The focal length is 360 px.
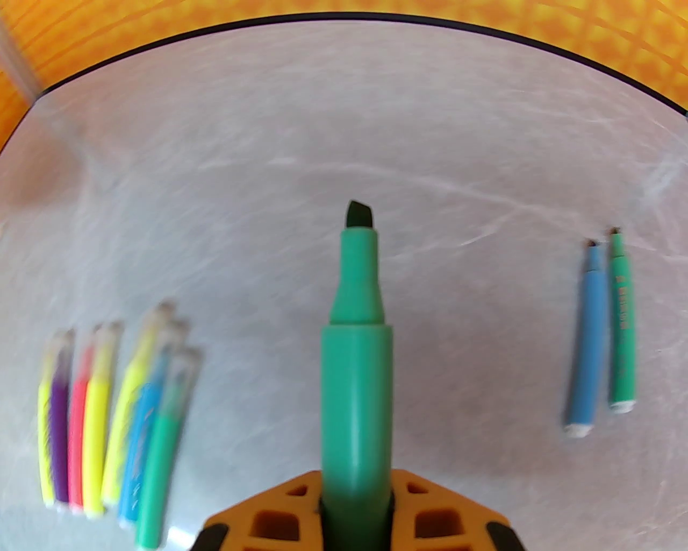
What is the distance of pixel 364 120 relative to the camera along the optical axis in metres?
0.245

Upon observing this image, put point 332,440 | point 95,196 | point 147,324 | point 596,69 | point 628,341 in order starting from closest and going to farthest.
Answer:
point 332,440
point 628,341
point 147,324
point 95,196
point 596,69

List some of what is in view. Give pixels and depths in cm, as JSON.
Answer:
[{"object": "desk", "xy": [377, 135], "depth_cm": 23.8}, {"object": "blue pen", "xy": [585, 344], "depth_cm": 16.5}, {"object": "translucent caps", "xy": [172, 323], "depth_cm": 20.3}, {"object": "green pen", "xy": [355, 376], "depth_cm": 6.6}]

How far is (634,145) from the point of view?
0.226 m

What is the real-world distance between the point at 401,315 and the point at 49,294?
286 mm

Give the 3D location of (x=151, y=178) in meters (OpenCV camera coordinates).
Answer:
(-0.158, -0.096, 0.248)

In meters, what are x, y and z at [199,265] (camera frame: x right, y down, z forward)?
(-0.094, -0.020, 0.216)

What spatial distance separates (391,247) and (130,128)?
290 millimetres

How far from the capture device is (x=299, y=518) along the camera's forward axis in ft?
0.213

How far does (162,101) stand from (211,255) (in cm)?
21.4

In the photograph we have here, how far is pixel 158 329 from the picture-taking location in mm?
203

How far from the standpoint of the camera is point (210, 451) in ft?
0.577

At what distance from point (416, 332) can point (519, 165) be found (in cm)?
14.4

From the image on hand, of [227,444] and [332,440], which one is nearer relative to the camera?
[332,440]

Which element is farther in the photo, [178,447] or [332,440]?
[178,447]

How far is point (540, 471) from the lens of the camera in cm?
15.7

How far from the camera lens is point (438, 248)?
204 mm

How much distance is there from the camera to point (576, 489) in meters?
0.149
